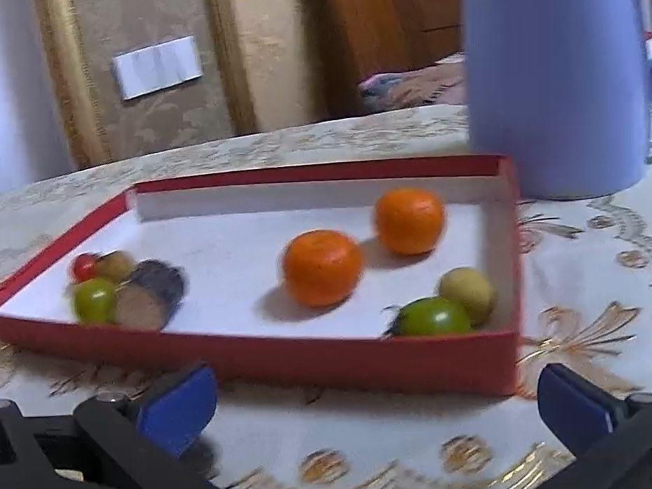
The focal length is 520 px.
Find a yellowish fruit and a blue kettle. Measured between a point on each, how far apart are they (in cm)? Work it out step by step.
Yellowish fruit: at (467, 293), depth ≈ 23.8 cm
Blue kettle: at (560, 42), depth ≈ 32.5 cm
Offset in the image plane ≈ 18.1 cm
Depth offset = 32.5 − 23.8 = 8.7 cm
Straight-line distance = √(offset in the image plane² + depth offset²) = √(18.1² + 8.7²) = 20.1 cm
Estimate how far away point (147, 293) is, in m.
0.27
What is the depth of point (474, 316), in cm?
23.6
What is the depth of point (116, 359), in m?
0.25
